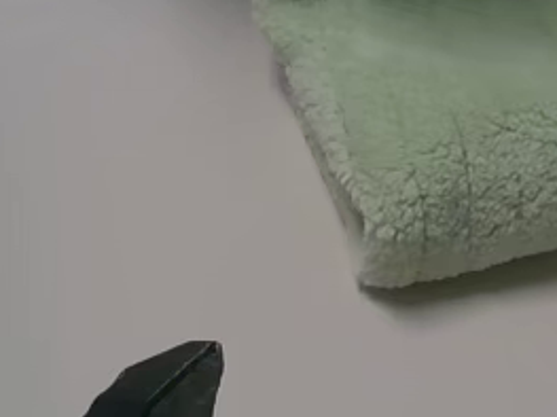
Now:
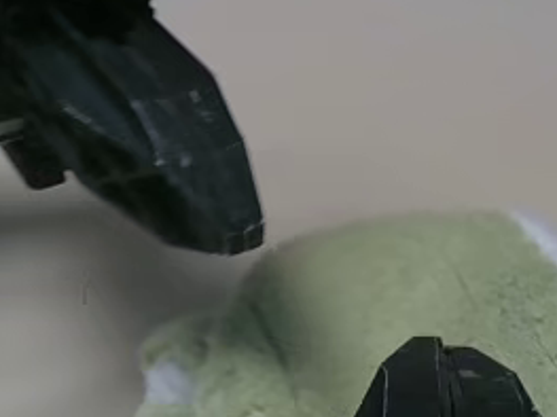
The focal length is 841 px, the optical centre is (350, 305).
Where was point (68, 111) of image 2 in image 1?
out of view
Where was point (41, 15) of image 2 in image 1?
out of view
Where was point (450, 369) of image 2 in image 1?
on the gripper
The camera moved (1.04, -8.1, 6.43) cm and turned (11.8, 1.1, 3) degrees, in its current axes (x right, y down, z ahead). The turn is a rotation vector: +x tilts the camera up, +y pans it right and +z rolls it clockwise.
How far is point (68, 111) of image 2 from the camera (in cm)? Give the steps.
Same point in image 1: out of view, so can't triangulate
Depth by eye ≈ 16.3 cm
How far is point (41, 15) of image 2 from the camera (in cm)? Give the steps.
Same point in image 1: out of view, so can't triangulate
Depth by eye ≈ 17.5 cm
